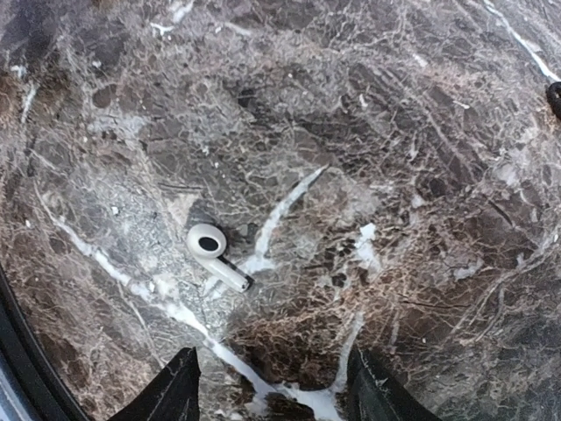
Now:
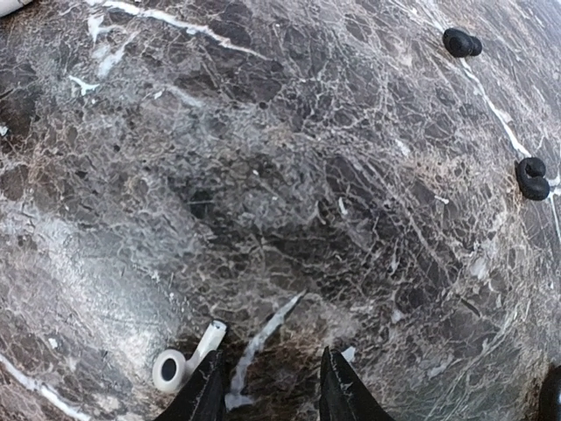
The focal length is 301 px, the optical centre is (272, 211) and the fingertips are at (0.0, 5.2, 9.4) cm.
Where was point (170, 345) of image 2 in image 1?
[209, 206]
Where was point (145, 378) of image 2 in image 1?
[183, 237]
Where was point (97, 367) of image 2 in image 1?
[147, 228]
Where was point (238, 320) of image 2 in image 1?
[268, 186]
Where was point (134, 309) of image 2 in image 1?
[185, 176]
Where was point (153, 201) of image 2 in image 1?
[210, 97]
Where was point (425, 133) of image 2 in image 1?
[443, 51]
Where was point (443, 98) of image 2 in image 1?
[463, 26]
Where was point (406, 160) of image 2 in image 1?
[423, 70]
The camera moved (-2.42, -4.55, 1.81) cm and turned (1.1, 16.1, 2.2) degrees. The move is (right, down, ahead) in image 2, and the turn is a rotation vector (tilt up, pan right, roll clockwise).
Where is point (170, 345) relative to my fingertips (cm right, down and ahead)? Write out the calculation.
Same point in image 1: (209, 206)
Lens distortion: too large to triangulate
Depth ≈ 9.5 cm
Right of the camera ≈ -3.6 cm
Down from the camera ≈ 4.7 cm
From the fingertips = (right, down, depth) - fingertips = (-3.6, 4.7, 9.5) - (0.0, 5.2, 9.4) = (-3.6, -0.5, 0.1) cm
If I closed now, would that point be between the fingertips? maybe
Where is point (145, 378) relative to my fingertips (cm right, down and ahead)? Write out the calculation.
Same point in image 1: (183, 237)
Lens distortion: too large to triangulate
Depth ≈ 9.2 cm
Right of the camera ≈ -4.6 cm
Down from the camera ≈ 6.1 cm
From the fingertips = (right, down, depth) - fingertips = (-4.6, 6.1, 9.2) - (0.0, 5.2, 9.4) = (-4.6, 0.9, -0.2) cm
If I closed now, would that point be between the fingertips? maybe
